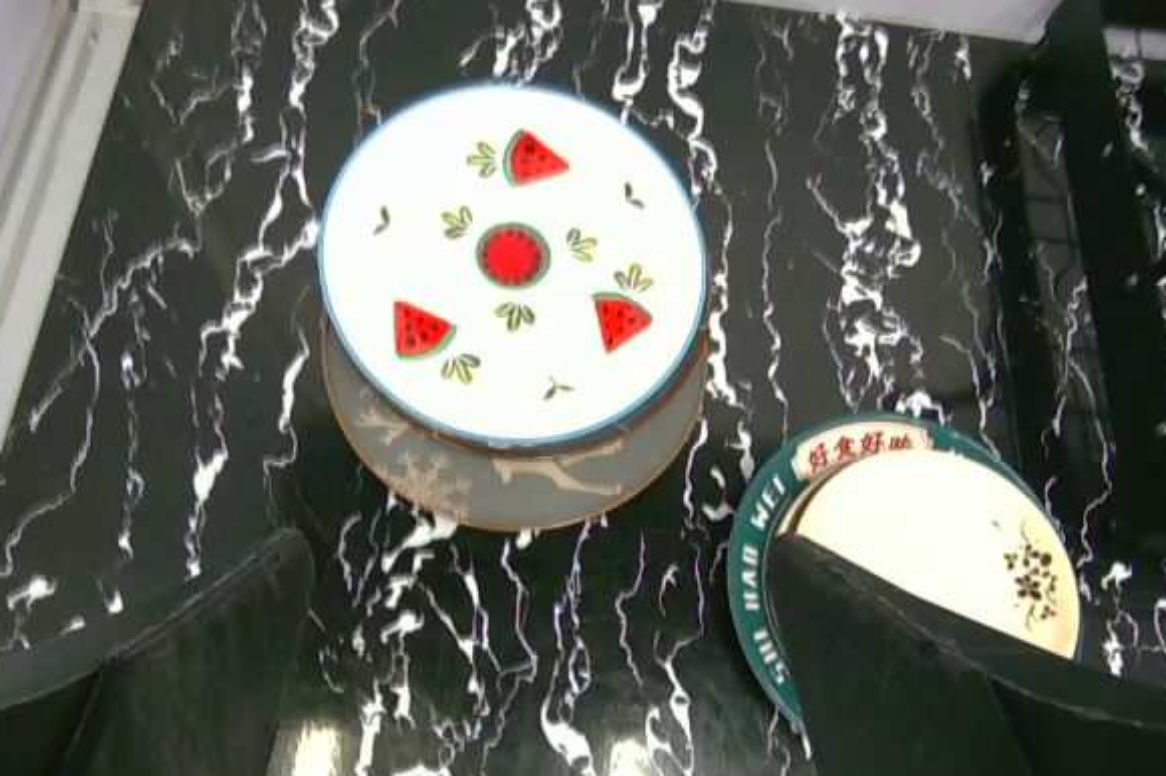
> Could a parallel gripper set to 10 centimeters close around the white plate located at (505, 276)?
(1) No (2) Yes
(1) No
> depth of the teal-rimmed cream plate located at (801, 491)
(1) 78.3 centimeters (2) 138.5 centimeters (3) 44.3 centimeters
(3) 44.3 centimeters
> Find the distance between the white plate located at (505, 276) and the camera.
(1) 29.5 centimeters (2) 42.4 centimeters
(2) 42.4 centimeters
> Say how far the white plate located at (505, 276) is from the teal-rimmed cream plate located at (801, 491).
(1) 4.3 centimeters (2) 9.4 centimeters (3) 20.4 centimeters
(3) 20.4 centimeters
